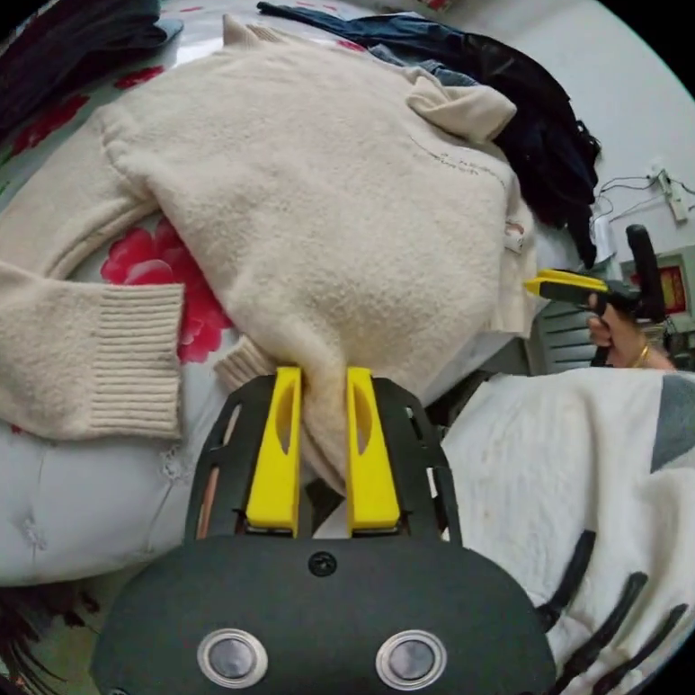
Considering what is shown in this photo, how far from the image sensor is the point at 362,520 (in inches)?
2.30

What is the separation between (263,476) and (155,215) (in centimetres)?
22.9

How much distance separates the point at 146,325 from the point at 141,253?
68mm

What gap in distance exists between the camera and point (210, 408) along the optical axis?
0.158 metres

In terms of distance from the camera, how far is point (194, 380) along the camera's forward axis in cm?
15.8

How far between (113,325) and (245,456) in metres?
0.157

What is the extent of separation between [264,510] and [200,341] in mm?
147

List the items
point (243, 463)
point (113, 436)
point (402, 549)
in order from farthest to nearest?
point (113, 436)
point (243, 463)
point (402, 549)

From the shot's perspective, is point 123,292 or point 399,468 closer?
point 399,468

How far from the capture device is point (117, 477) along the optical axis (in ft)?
0.392

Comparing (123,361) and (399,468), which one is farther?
(123,361)

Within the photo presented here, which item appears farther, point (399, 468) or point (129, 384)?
point (129, 384)

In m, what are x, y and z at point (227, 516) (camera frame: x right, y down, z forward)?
(-0.032, 0.045, 0.054)

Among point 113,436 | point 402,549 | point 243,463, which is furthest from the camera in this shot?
point 113,436

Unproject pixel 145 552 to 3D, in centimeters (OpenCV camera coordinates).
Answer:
(-16.8, 17.0, 12.1)

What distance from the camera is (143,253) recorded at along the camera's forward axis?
0.511 ft

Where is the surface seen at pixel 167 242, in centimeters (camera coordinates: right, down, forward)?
(-14.5, -9.0, 16.5)

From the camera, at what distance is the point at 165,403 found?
135 mm

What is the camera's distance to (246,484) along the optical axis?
63 mm

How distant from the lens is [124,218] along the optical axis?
0.141 m

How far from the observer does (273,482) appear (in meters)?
0.065

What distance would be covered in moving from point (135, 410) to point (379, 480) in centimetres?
16.1

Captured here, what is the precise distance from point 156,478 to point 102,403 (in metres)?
0.067
